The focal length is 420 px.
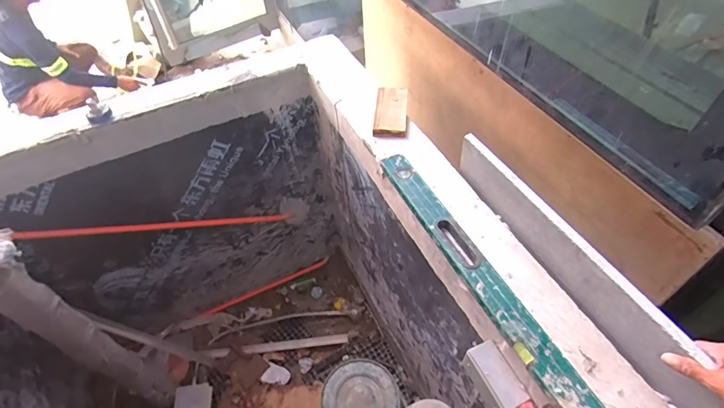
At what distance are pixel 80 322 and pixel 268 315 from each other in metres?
0.898

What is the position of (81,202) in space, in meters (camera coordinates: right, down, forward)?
(-0.885, -0.004, 1.312)

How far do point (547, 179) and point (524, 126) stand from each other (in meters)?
0.144

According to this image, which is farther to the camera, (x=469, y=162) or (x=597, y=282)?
(x=469, y=162)

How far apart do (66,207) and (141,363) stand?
2.035ft

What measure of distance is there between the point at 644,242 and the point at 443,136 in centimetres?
77.1

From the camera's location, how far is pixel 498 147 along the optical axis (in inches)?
46.69

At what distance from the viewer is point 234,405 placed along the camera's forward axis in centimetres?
171.4

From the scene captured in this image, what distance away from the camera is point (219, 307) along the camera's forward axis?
204.8 cm

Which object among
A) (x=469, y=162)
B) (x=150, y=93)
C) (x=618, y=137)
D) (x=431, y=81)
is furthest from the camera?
(x=431, y=81)

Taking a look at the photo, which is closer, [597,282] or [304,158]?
[597,282]

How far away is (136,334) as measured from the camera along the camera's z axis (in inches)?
61.69

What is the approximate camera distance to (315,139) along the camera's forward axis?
1577mm

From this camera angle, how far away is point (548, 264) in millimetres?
802

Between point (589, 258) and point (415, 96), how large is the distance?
3.232ft

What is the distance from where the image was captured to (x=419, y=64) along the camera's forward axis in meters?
1.428

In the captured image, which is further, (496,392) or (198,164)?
(198,164)

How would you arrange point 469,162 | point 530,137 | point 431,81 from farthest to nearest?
point 431,81 → point 530,137 → point 469,162

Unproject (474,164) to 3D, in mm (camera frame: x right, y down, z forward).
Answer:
(246, -87, 912)

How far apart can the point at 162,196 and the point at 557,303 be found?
125.5 centimetres

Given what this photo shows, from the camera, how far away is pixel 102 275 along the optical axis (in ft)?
5.206

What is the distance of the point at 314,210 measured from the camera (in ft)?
6.113

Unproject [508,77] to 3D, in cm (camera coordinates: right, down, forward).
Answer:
(31.4, -27.1, 89.3)
